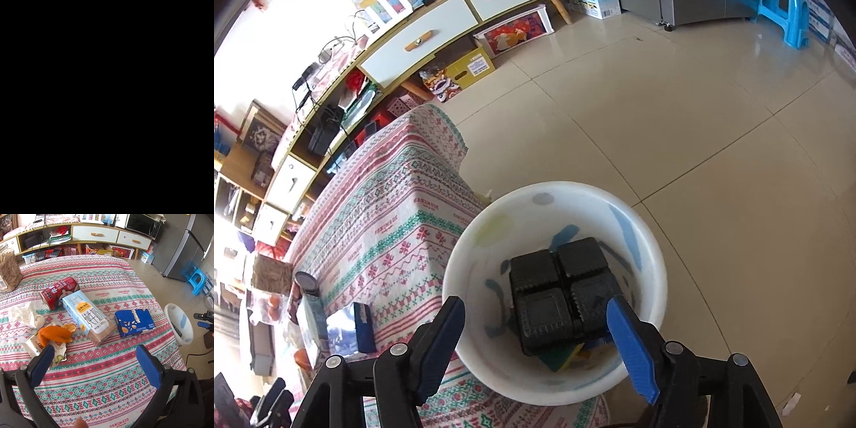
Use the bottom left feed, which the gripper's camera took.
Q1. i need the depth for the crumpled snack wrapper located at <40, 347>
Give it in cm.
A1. around 15.4 cm

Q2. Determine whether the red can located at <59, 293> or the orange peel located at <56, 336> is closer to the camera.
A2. the orange peel

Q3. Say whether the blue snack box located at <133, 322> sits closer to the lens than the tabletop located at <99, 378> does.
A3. no

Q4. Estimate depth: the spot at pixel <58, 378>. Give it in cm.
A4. around 14.8 cm

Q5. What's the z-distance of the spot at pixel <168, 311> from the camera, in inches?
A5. around 15.4 in

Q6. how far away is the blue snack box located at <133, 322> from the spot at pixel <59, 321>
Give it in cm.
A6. around 16.5 cm

